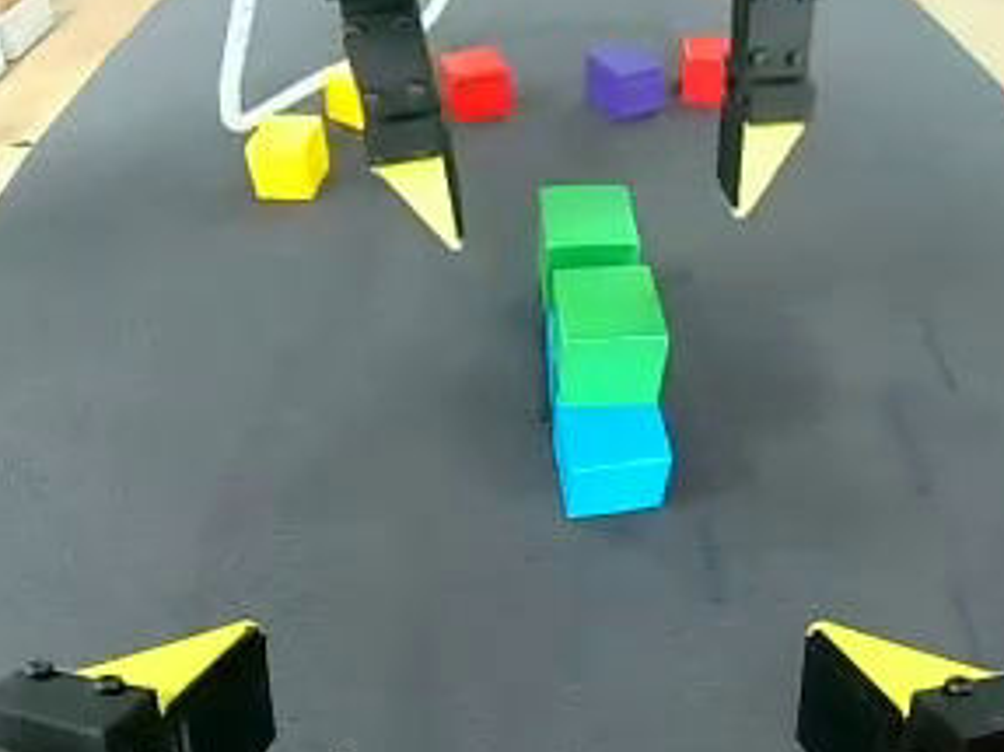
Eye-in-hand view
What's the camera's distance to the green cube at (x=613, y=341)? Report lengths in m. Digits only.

0.201

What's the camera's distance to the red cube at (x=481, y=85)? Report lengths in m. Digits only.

0.363

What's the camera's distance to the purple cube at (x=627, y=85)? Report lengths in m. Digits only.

0.364

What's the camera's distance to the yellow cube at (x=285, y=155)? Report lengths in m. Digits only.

0.317

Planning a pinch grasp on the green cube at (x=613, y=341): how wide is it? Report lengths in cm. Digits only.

3.1

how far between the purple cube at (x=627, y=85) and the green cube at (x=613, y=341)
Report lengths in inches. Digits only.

8.6

